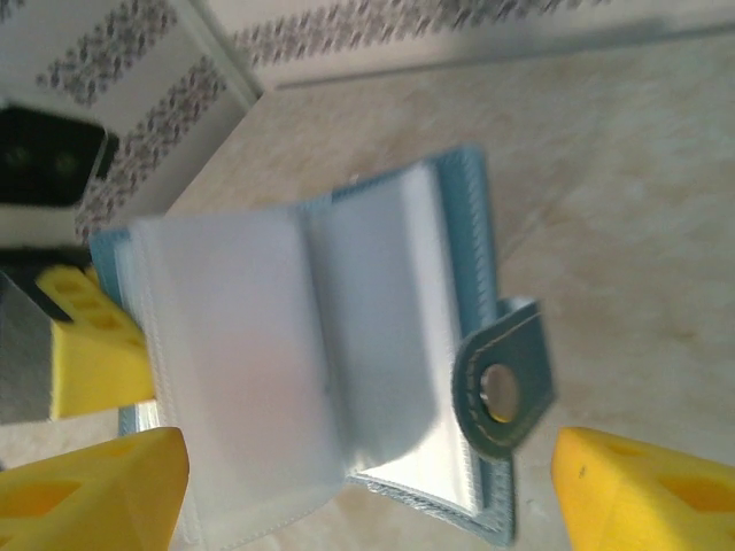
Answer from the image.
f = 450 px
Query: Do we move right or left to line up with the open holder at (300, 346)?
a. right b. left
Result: b
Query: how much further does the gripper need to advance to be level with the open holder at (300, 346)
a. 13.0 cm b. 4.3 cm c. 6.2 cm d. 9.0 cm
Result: c
